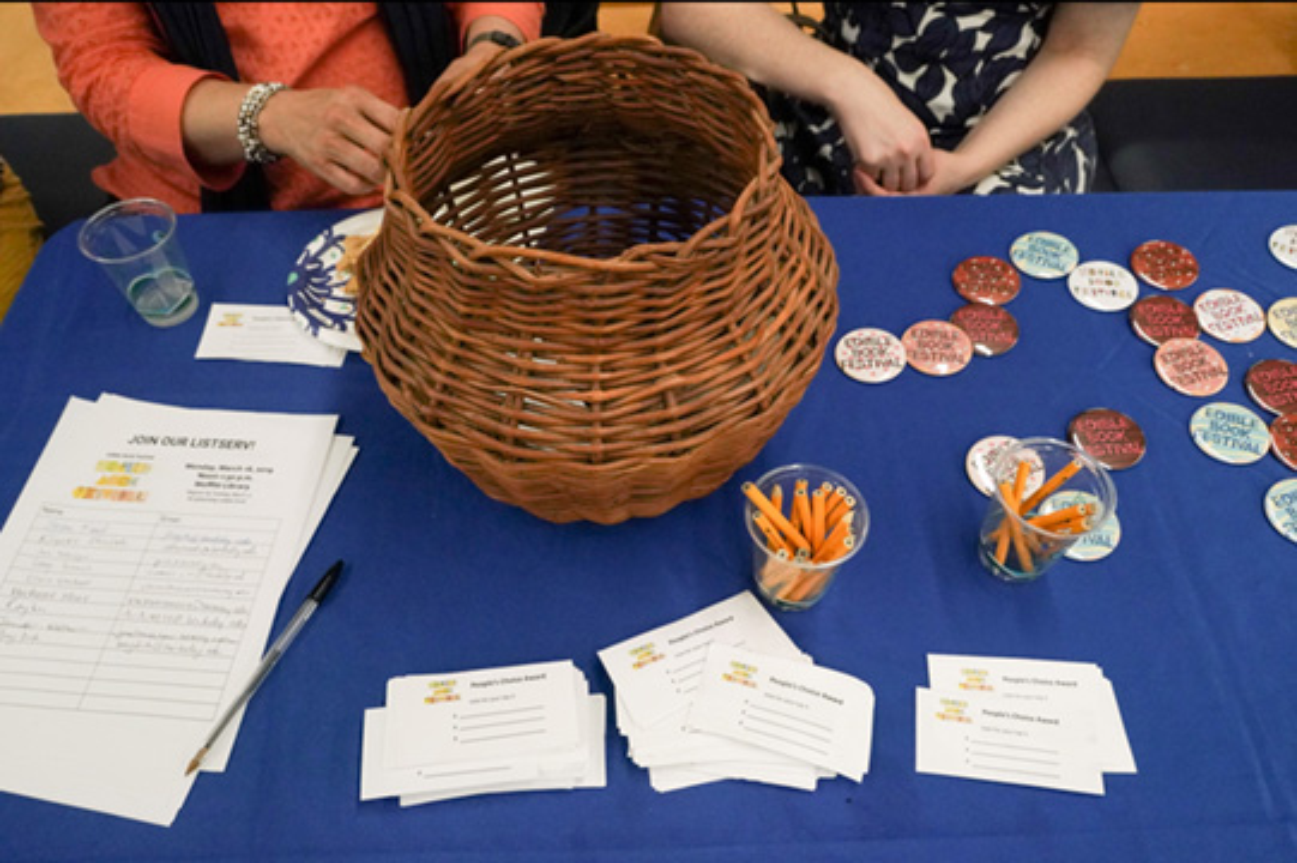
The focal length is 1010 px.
Q1. Identify whichever of the black pen and the silver bracelet at [252, 123] lies farther from the camera.
A1. the silver bracelet

Q2. I'd like the real length of the black pen, please. I need it in centimetres. A rough figure will do.
A2. about 15 cm

Q3. Tell me how long the silver bracelet at [252, 123] is, end to end. I need it in centimetres. A rough figure will do.
A3. about 6 cm

